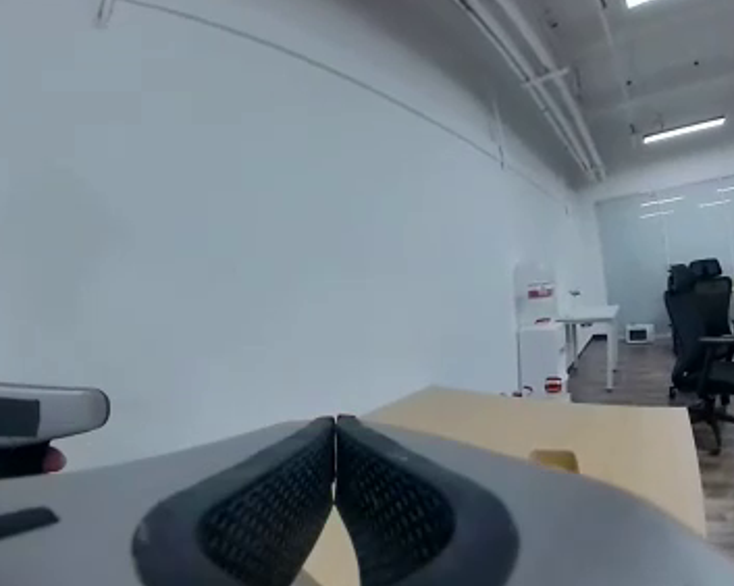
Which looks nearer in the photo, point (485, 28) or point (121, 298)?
point (121, 298)

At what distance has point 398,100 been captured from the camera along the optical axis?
1.332 m

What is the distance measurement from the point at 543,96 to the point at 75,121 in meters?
2.963

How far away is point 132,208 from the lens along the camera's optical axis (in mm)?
599

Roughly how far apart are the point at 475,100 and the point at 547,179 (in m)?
1.740

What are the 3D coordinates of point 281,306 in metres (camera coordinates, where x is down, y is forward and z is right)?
(0.042, 0.887, -0.246)

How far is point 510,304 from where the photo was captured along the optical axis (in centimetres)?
207.9

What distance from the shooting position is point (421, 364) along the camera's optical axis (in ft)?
4.409

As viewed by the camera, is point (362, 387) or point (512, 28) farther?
point (512, 28)

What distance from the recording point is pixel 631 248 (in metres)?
3.886

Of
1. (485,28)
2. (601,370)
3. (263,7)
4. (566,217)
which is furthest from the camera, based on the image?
(566,217)

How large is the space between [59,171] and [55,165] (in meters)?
0.019

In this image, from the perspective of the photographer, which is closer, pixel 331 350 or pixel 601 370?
pixel 331 350

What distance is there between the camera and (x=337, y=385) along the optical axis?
102.1cm

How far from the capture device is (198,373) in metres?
0.712

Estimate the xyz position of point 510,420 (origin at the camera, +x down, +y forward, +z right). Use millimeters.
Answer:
(406, 930, 452)

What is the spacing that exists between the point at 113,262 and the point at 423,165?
132.8 centimetres

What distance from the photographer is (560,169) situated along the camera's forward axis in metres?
3.788

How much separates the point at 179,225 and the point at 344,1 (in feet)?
4.414

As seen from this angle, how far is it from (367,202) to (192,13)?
887 millimetres

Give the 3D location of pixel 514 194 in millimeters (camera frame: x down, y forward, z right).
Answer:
(-767, 2324, 1191)

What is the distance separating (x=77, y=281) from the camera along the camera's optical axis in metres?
0.519

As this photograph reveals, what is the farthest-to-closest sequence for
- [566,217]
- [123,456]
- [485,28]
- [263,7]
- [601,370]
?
1. [566,217]
2. [601,370]
3. [485,28]
4. [263,7]
5. [123,456]
